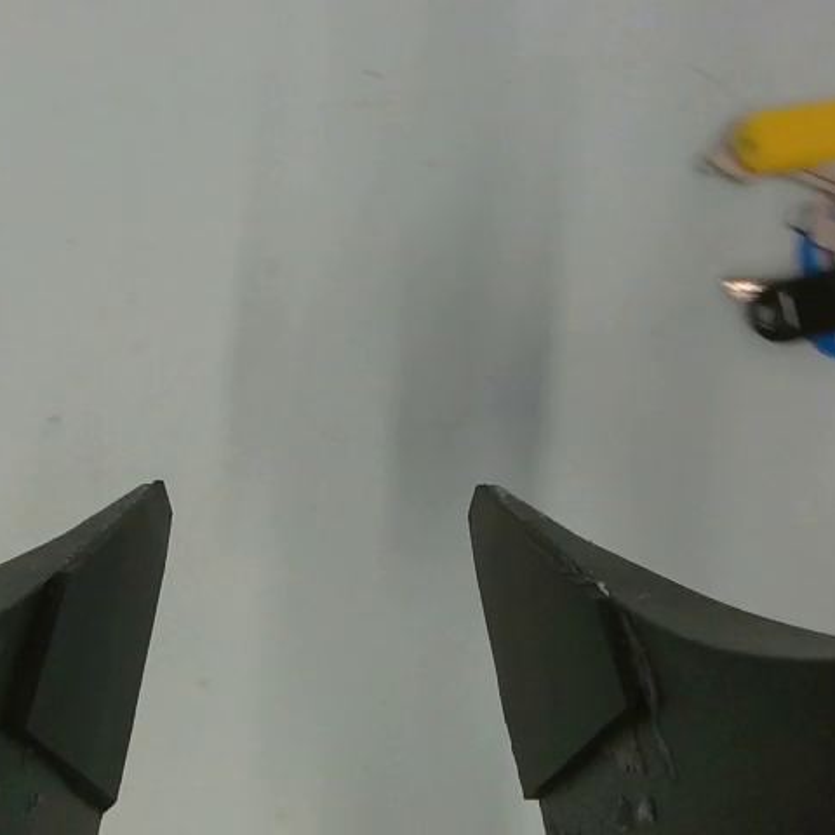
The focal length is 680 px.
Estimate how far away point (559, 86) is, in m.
0.258
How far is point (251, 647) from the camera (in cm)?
29.7
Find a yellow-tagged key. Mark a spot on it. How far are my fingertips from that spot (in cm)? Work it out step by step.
Where the fingertips would meet: pixel (318, 499), depth ≈ 14.9 cm
Yellow-tagged key: pixel (825, 131), depth ≈ 22.4 cm
Forward = object depth - fingertip depth = 22.4 - 14.9 = 7.5 cm
Right of the fingertips ≈ 16.8 cm
Down from the fingertips ≈ -11.4 cm
Distance = sqrt(forward^2 + right^2 + down^2) = sqrt(7.5^2 + 16.8^2 + (-11.4)^2) = 21.6 cm
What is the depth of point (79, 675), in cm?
9.6
